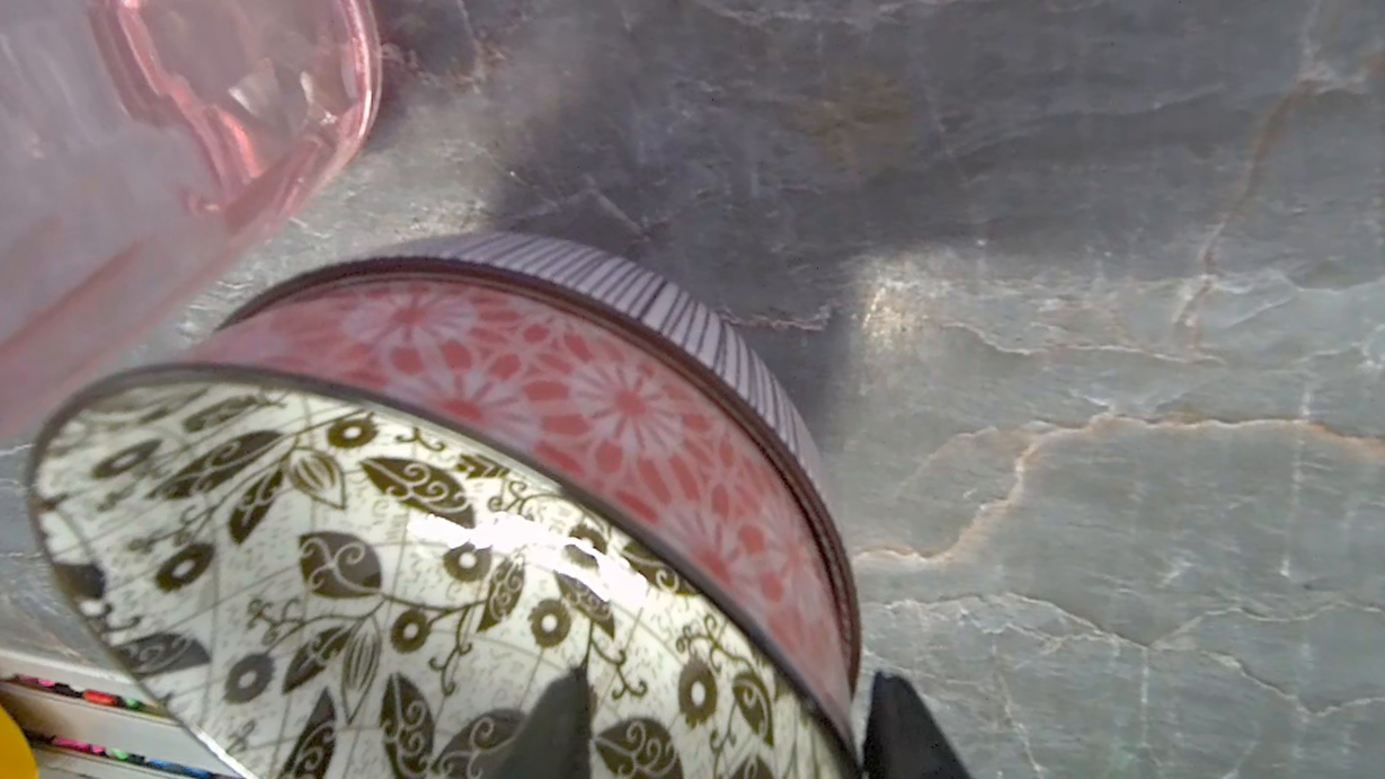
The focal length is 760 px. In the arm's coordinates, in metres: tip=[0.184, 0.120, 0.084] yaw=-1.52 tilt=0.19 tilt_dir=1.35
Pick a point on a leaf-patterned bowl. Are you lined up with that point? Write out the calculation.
Leaf-patterned bowl: pixel (432, 497)
Going straight down, the gripper lands at: (782, 392)
Gap right in the picture ≈ -0.065 m
Gap up in the picture ≈ -0.011 m
Picture right, in the arm's axes = (cos(yaw), sin(yaw)) = (cos(-1.52), sin(-1.52)) = (0.051, -0.999)
Picture up, in the arm's axes = (-sin(yaw), cos(yaw)) = (0.999, 0.051)
Move = gap right * picture right + gap up * picture up = -0.065 * (0.051, -0.999) + (-0.011) * (0.999, 0.051) = (-0.014, 0.064) m
Goal = tip + move = (0.184, 0.120) + (-0.014, 0.064) = (0.170, 0.184) m
Distance to move = sqrt((-0.014)^2 + 0.064^2) = 0.066 m
Lined up (within 0.02 m)? 0.066 >= 0.02, so no
